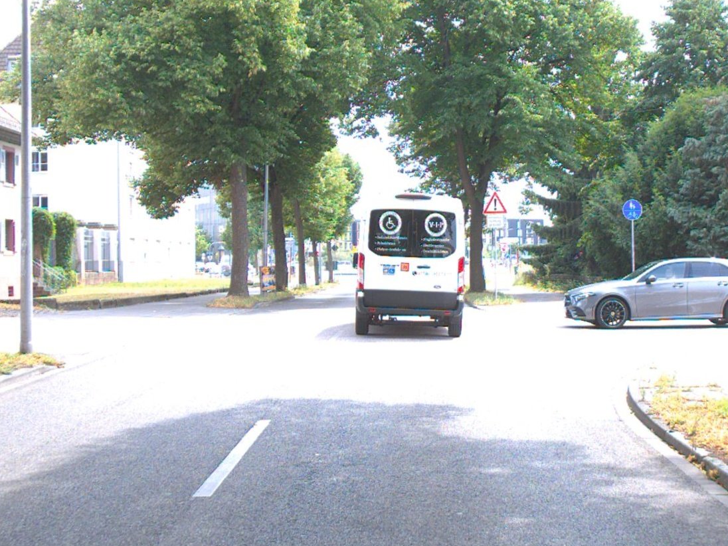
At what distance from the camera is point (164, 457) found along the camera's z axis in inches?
322

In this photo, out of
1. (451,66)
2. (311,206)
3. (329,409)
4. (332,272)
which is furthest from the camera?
(332,272)

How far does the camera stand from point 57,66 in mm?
35348

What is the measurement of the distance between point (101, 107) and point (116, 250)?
3943 centimetres

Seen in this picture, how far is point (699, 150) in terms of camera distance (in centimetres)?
3440

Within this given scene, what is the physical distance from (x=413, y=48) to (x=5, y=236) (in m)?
20.0

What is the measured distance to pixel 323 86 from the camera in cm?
3786

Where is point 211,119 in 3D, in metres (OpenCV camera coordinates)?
(-4.73, -4.55, 33.57)

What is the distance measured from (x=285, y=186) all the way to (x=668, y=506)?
42.6 metres

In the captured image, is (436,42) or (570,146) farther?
(436,42)

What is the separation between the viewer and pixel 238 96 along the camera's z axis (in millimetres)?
34751

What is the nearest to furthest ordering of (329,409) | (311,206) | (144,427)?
(144,427)
(329,409)
(311,206)

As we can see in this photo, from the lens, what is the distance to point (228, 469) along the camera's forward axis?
7622 millimetres

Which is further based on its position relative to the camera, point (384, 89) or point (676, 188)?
point (384, 89)

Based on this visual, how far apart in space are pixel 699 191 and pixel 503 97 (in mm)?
10562

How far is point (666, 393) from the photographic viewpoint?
1076 cm

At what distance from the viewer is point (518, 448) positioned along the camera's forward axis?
27.8ft

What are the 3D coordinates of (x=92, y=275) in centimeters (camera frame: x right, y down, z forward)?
(-1545, 16, 6226)

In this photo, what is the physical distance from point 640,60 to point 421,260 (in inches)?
1081

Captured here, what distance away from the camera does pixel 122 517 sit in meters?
6.38

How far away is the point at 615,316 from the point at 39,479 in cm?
1691

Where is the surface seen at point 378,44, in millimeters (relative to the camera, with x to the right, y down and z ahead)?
(512, -7581, 37287)

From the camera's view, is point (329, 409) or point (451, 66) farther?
point (451, 66)
